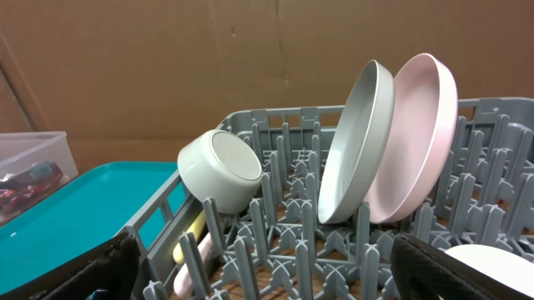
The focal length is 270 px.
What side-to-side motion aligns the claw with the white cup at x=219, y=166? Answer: 0.05m left
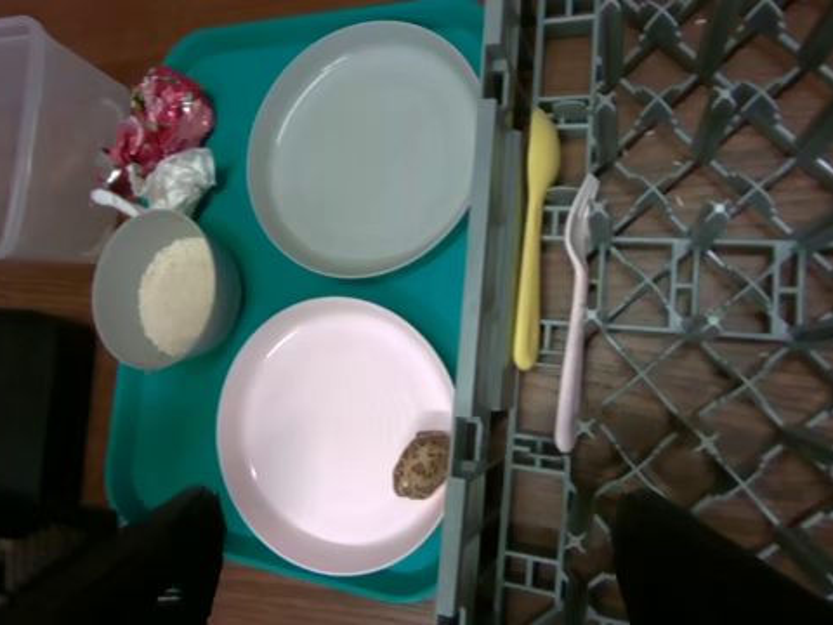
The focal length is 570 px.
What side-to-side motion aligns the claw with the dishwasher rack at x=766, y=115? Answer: 0.19m right
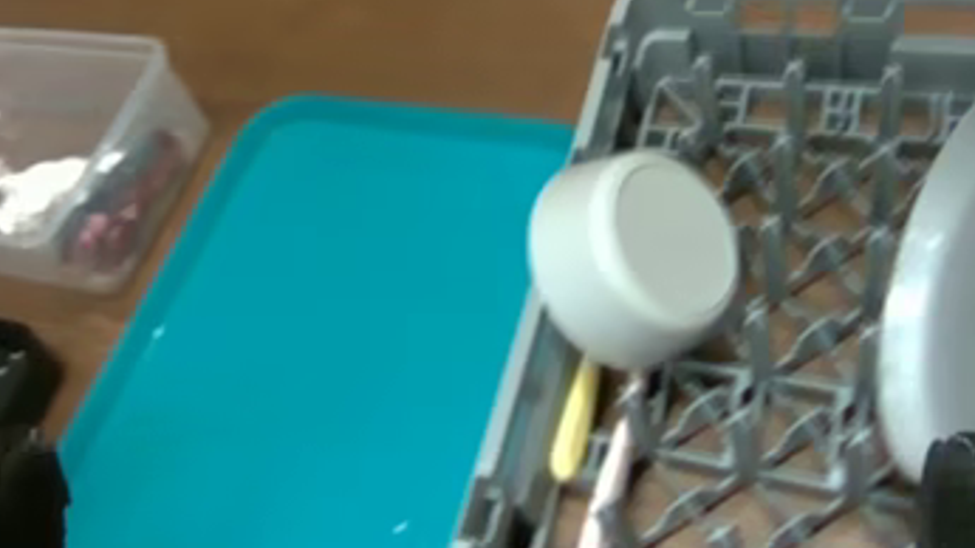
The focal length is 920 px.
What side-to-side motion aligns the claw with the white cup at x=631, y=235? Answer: 0.07m right
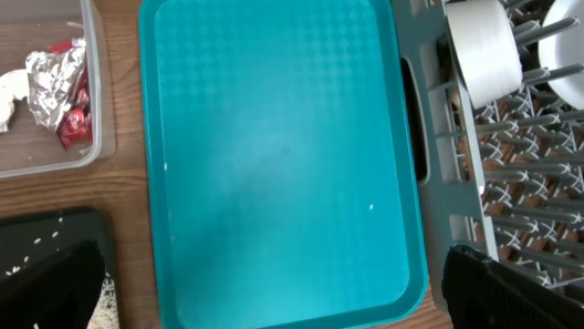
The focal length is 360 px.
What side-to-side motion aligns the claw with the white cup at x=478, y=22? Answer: 0.19m right
